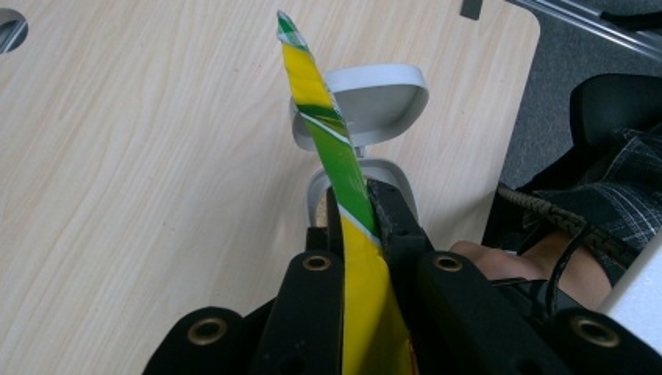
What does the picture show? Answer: A black gripper holds a yellow and green packet over a light wooden table, with an open pale container beneath it and a person sitting at the right.
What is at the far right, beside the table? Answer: It's part of a seated person wearing dark plaid clothing.
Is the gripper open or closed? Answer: Closed on a packet.
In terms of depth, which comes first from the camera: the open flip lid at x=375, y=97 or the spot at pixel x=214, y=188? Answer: the open flip lid at x=375, y=97
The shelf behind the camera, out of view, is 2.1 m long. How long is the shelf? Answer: 2.1 m
